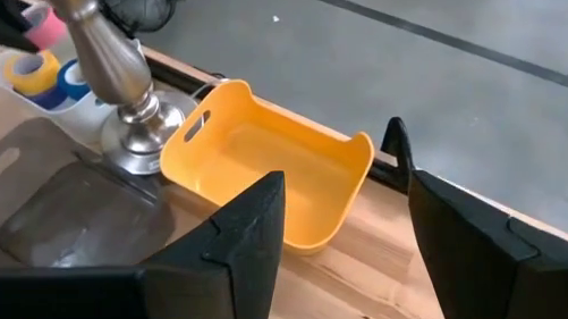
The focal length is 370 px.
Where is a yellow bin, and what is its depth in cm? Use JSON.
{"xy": [251, 142], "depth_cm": 47.7}
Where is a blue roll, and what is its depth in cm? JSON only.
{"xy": [73, 83], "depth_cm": 47.0}
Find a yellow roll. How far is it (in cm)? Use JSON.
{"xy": [30, 69], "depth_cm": 48.8}
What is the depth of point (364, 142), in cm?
40.0
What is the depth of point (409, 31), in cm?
191.0
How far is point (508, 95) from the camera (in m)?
1.666
